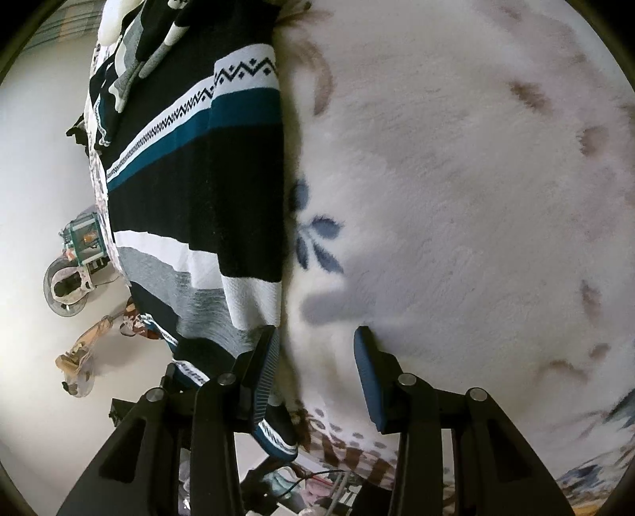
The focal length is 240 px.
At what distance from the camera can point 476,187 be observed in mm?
69

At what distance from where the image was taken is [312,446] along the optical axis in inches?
8.99

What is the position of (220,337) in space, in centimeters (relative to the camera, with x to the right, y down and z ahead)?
(-8.5, 6.0, 20.5)

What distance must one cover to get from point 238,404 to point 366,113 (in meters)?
0.12

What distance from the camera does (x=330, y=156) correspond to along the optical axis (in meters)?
0.10

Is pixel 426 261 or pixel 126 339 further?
pixel 126 339

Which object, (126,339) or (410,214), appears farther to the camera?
(126,339)

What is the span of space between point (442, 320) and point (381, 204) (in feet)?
0.19

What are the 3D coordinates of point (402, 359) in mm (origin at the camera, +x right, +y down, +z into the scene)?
(46, 46, 115)

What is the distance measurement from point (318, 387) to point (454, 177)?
0.16m

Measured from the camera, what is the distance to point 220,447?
1.92 inches

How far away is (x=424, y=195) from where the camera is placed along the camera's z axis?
82 millimetres

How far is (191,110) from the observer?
132 millimetres

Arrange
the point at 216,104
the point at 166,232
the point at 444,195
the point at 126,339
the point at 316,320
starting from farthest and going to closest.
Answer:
1. the point at 126,339
2. the point at 166,232
3. the point at 316,320
4. the point at 216,104
5. the point at 444,195

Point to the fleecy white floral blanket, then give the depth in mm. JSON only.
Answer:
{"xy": [457, 179], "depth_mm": 72}

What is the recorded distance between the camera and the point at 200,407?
0.06 meters

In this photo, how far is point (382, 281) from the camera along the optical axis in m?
0.11
